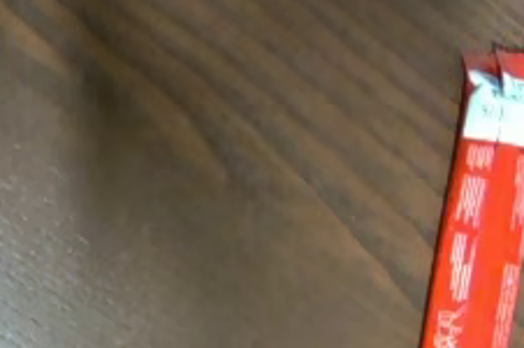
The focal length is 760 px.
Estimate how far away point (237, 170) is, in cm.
25.6
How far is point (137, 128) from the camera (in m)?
0.251
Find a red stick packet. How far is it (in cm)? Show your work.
Location: (508, 75)
Edges: (437, 264), (517, 277)
Apparent span = √((517 - 437)² + (277 - 264)²) = 81 px
True span ≈ 2.8 cm
Distance = focal length · true span / apparent span = 760 · 2.8 / 81 = 26.3 cm
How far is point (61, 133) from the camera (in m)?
0.248
